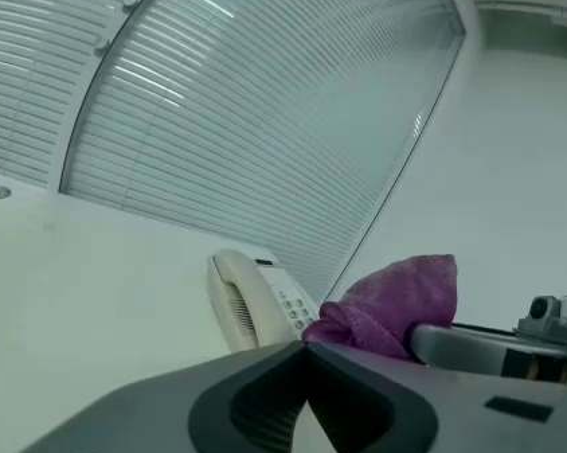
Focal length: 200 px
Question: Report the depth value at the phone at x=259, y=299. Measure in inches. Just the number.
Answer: 9.4

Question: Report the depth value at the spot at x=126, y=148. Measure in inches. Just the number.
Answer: 16.4

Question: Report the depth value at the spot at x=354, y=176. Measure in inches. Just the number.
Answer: 30.7

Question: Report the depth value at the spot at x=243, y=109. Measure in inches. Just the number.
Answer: 19.8

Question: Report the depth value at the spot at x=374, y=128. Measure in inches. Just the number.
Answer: 28.4

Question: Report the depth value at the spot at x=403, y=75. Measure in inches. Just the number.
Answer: 26.3

